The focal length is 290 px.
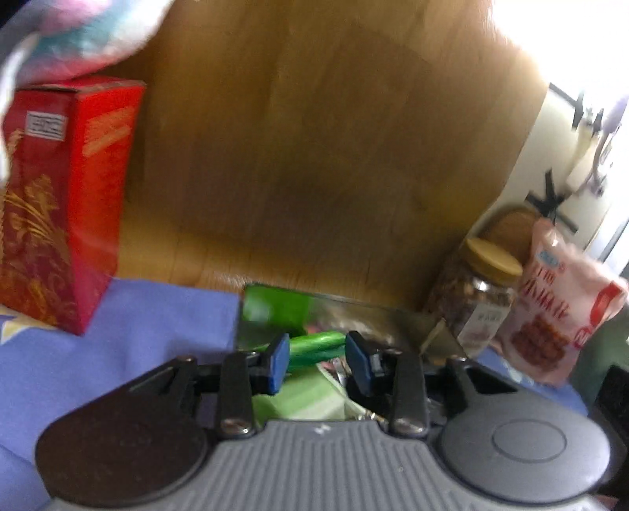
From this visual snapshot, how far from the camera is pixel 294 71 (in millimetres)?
204

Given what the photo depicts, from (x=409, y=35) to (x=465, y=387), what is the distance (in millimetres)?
270

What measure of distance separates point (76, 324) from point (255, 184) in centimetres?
20.7

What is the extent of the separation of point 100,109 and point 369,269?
32.9cm

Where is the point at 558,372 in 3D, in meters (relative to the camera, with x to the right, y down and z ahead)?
(0.405, 0.177, 0.354)

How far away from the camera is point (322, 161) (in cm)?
26.3

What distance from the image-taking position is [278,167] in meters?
0.260

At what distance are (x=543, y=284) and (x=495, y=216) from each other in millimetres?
132

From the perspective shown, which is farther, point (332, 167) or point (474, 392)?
point (332, 167)

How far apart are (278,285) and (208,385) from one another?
0.262m

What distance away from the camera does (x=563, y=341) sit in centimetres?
33.0

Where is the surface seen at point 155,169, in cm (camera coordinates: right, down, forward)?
(-15.7, -9.5, 23.2)

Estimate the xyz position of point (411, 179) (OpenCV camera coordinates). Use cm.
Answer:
(9.5, -9.6, 28.9)

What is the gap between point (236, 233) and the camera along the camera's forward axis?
0.296 m

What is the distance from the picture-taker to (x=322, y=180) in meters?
0.277

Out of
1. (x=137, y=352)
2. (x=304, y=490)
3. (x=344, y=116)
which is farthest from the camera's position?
(x=344, y=116)

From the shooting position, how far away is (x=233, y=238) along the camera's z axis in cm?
29.8

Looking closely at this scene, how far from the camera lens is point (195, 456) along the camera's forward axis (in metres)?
0.047

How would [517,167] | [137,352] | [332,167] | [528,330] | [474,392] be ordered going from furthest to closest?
[528,330] → [517,167] → [332,167] → [137,352] → [474,392]

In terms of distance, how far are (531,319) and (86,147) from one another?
540 millimetres

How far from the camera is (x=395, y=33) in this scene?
18.7cm

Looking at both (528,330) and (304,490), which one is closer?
(304,490)

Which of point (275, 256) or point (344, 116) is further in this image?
point (275, 256)
